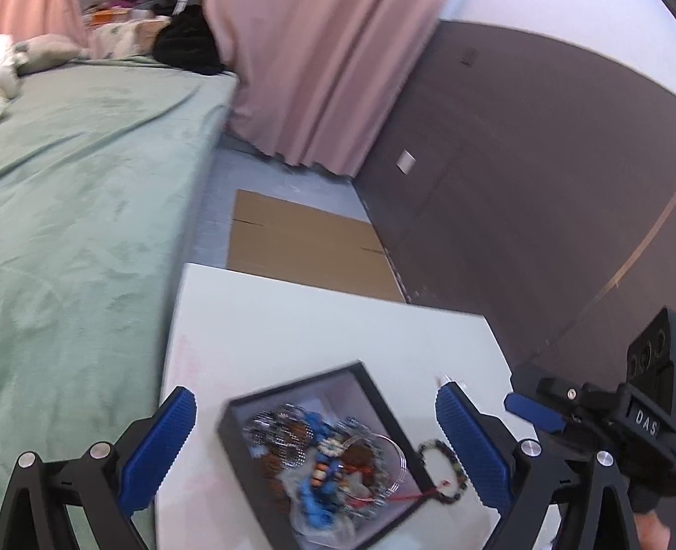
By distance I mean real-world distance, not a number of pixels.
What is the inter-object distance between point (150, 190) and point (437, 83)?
1.360 m

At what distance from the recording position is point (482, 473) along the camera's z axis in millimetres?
67

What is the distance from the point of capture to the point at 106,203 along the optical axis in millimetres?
288

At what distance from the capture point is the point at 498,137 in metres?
0.859

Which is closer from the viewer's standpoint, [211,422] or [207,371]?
[211,422]

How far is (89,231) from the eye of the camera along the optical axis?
0.246 meters

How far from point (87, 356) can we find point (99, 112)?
0.611 m

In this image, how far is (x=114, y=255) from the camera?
0.802 ft

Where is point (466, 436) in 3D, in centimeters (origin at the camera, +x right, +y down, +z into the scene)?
(4.2, 5.0, 8.1)

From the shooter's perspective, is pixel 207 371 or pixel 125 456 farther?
pixel 207 371

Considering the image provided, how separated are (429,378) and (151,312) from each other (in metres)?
0.292

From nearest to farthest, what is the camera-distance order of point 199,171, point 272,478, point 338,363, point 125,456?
point 125,456
point 272,478
point 338,363
point 199,171

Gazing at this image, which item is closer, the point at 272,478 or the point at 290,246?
the point at 272,478

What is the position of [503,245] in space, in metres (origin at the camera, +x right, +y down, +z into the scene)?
(0.497, -0.096, 0.815)

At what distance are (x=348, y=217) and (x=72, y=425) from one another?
142.6cm

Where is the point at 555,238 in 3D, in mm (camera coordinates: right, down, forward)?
(577, -107, 654)

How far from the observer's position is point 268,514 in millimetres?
127

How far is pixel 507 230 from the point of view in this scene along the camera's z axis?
80.8cm

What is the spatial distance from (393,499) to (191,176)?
48.2 centimetres

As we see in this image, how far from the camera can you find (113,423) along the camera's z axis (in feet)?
0.490

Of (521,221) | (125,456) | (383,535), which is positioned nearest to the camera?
(125,456)

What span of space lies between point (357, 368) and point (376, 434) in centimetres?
5.1

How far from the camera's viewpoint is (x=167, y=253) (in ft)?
0.952
